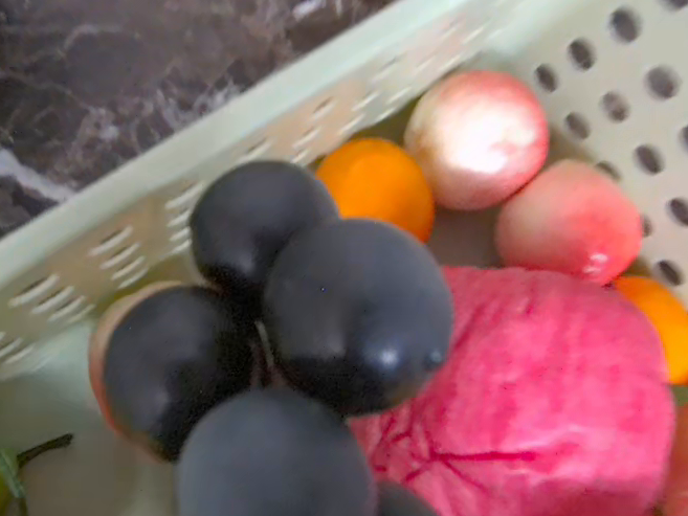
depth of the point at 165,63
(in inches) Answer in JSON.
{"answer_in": 7.6}
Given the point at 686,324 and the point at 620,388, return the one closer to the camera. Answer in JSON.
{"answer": "point at 620,388"}
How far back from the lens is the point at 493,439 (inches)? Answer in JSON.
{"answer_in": 5.3}
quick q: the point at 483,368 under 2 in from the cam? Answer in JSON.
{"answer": false}
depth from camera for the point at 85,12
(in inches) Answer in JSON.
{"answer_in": 7.4}
